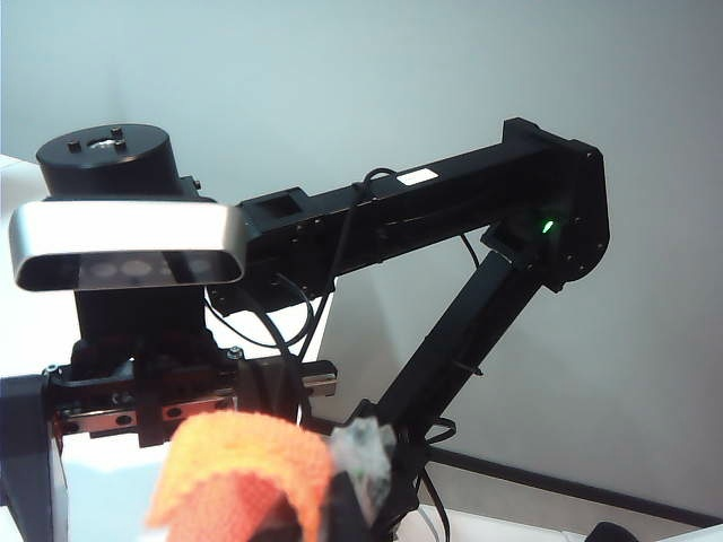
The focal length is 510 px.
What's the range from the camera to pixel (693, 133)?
Approx. 1.133 m
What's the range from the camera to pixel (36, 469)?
Approx. 0.182 m
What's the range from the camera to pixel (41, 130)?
Approx. 1.270 m
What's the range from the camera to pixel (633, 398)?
Approx. 1.491 m
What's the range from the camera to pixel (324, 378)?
Approx. 0.261 m
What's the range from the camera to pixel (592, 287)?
Approx. 1.329 m
